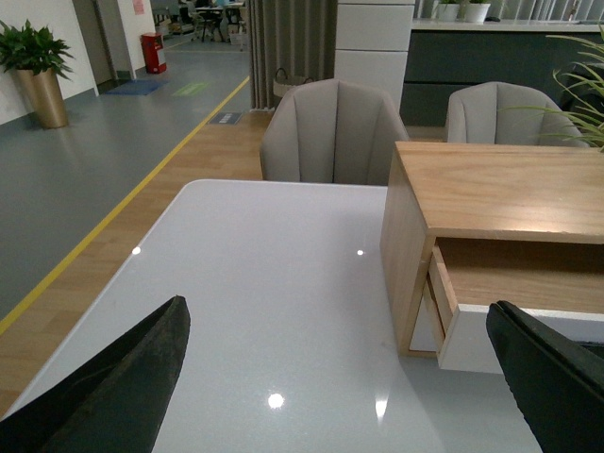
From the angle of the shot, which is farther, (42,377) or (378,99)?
(378,99)

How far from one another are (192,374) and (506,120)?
1.21 meters

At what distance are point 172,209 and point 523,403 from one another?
850 millimetres

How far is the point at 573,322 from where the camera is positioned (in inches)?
12.37

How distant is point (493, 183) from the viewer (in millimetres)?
482

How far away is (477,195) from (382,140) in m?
0.62

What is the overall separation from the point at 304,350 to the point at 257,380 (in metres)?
0.08

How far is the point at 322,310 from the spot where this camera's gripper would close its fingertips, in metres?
0.50

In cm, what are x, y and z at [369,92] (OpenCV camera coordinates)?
(18.3, -37.6, 101.6)

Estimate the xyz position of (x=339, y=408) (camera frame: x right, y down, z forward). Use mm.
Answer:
(45, 212, 451)

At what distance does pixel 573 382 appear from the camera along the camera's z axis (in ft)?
0.24

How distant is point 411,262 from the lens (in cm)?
45.0

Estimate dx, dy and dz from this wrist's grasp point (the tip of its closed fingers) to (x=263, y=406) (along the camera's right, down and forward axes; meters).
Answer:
(-0.055, 0.189, 0.351)

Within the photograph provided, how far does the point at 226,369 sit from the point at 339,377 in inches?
5.82

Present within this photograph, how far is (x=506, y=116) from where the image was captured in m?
1.21

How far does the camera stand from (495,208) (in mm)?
427

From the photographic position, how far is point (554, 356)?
0.255 ft

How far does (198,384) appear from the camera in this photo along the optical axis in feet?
1.56

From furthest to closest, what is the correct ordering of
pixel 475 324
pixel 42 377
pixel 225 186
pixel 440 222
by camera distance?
pixel 225 186 > pixel 42 377 > pixel 440 222 > pixel 475 324

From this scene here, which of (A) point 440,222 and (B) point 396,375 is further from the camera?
(B) point 396,375

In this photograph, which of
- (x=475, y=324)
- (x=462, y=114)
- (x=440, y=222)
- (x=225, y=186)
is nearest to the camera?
(x=475, y=324)

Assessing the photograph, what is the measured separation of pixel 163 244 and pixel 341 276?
35.2 centimetres

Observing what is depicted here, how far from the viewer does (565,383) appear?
7.5 cm

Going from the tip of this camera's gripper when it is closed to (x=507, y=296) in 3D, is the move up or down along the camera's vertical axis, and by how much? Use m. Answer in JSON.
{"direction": "down", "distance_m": 0.051}

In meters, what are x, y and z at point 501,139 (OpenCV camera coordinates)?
(0.651, -0.302, 1.219)

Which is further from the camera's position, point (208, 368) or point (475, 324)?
point (208, 368)

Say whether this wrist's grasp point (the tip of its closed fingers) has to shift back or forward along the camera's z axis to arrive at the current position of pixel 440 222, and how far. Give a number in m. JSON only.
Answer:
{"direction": "forward", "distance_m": 0.295}
